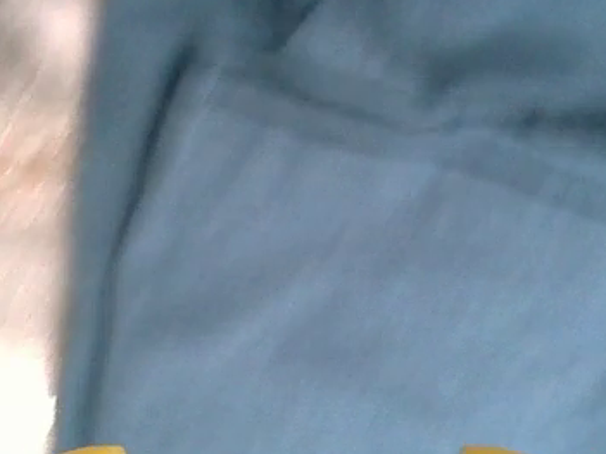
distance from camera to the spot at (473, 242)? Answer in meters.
Roughly 0.193 meters.
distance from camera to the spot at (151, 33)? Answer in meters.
Roughly 0.128 meters.
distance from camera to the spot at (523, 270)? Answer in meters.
Roughly 0.208 meters.
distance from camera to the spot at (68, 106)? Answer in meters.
Roughly 0.126 meters.
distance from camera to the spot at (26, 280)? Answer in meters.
Roughly 0.135 meters.
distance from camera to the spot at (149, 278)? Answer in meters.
Roughly 0.148 meters.
